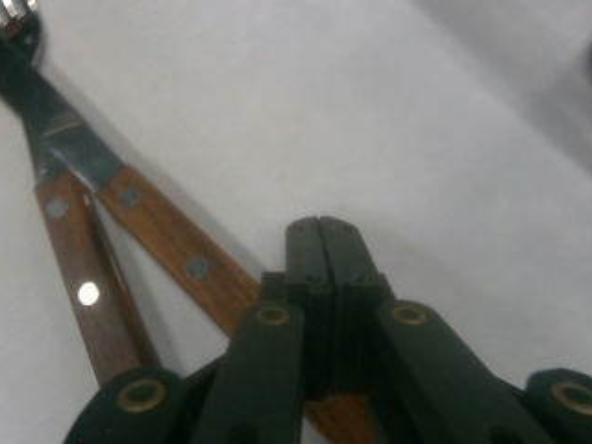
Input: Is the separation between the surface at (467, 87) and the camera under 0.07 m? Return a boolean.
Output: False
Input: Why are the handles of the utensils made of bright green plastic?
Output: They aren't green plastic; the handles are brown and look like wood.
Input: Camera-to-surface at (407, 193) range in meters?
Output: ~0.114 m.
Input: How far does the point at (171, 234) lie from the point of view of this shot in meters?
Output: ~0.091 m.
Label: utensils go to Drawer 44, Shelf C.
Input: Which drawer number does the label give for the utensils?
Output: The label says the utensils go to Drawer 44.
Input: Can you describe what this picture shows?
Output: A black gripper is over a pale surface where two metal utensils with brown wooden handles lie crossed on the left.
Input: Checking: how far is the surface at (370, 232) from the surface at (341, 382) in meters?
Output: ~0.046 m.
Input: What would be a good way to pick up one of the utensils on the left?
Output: Grip it by its handle.
